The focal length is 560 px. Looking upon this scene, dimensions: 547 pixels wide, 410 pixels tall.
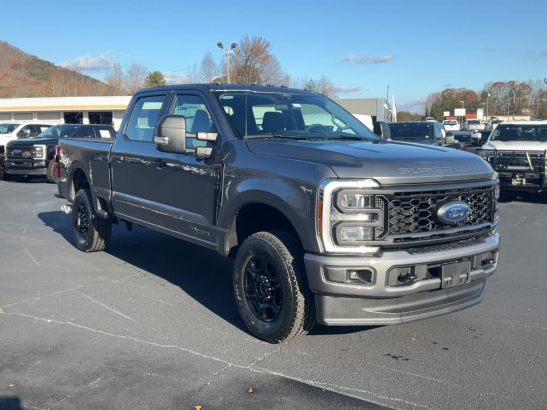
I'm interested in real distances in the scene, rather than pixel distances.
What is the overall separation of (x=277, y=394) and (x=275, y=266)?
972 mm

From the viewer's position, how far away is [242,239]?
16.3 feet

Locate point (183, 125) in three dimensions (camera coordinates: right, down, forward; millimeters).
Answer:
(-791, -698, 4949)

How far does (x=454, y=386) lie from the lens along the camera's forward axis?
3695 mm

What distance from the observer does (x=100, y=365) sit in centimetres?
401

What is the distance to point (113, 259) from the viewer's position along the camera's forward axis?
728cm

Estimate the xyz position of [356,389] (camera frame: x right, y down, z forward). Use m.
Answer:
(0.54, 1.20, 3.66)

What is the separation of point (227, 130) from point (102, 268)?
9.45 feet

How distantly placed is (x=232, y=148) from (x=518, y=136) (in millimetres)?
11196

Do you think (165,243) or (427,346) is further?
(165,243)

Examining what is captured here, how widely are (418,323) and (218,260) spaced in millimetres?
3033

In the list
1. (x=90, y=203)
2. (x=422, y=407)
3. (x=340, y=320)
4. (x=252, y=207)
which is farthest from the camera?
(x=90, y=203)

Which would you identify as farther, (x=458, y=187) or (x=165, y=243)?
(x=165, y=243)

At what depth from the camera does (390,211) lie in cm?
389

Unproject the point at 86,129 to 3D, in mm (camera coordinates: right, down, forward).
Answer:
(-5660, -2275, 17062)

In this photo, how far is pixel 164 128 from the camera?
4.95m

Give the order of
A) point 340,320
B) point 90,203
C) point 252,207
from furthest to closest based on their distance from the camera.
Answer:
point 90,203 → point 252,207 → point 340,320

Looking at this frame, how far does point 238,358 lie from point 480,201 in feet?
7.31

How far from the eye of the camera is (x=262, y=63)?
37469mm

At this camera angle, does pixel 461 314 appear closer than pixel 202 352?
No

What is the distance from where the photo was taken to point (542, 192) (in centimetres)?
1355

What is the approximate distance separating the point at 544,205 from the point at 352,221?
33.7 feet

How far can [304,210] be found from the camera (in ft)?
13.0
